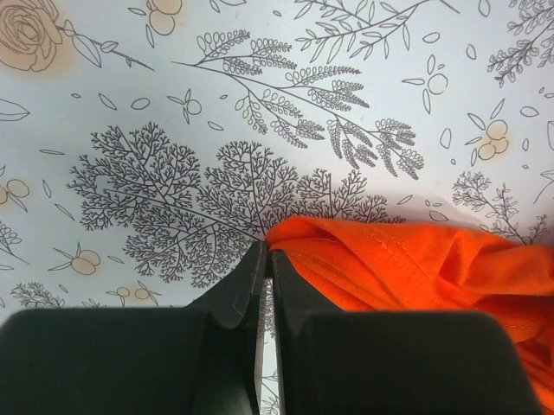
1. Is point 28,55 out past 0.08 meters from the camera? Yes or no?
Yes
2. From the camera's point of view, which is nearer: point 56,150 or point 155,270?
Point 56,150
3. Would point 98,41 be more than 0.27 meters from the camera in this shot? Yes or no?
No
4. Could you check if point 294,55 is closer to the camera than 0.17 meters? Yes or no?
Yes
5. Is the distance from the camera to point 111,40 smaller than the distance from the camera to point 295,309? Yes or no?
No
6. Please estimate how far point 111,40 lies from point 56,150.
0.049 meters
